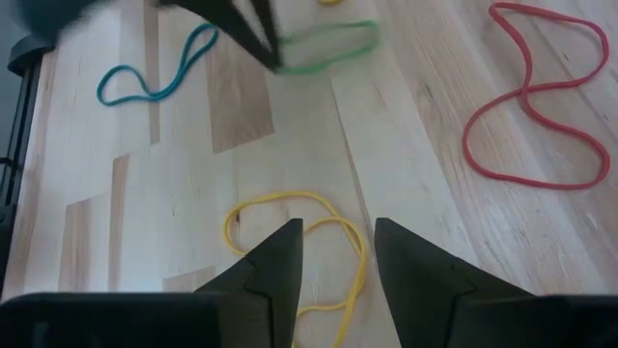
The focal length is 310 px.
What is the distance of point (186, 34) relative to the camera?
0.263 m

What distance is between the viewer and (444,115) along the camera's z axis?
17.5 cm

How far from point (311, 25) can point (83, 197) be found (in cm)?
21.5

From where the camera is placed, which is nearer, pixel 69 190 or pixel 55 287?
pixel 55 287

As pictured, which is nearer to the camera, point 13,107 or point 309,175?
point 309,175

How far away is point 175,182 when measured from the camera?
0.707 ft

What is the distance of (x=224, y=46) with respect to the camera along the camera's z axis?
0.245 m

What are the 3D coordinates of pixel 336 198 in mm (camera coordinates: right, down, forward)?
(15, 13, 178)

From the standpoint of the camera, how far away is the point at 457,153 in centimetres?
16.6

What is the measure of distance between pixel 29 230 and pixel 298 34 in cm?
25.7

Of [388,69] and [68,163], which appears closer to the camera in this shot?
[388,69]

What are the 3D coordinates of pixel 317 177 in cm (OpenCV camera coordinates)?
(0.4, 0.1, 18.5)

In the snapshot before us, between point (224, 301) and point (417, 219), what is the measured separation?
14.1 cm

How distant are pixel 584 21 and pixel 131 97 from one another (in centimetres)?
31.0

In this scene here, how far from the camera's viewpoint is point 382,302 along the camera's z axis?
15.3 centimetres

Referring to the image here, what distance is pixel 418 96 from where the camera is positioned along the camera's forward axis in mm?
183

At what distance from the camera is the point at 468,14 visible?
0.191 m

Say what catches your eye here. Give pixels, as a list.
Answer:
- red band (526, 93)
- teal band (162, 94)
- yellow band (308, 253)
